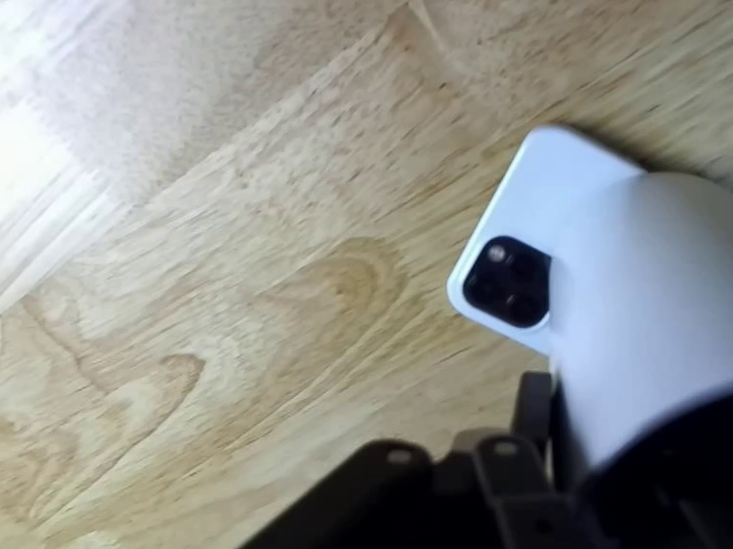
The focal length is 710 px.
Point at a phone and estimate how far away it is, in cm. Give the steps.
Position in the image: (562, 167)
Opposite edges: (490, 327), (591, 140)
Size in the image = sqrt((591 - 490)^2 + (327 - 140)^2) = 213 px
Real size: about 7.3 cm
Distance from the camera = focal length * real size / size in the image = 710 * 7.3 / 213 = 24.3 cm
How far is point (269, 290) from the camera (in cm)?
27.0
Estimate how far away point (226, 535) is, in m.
0.333
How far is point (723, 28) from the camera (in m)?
0.213
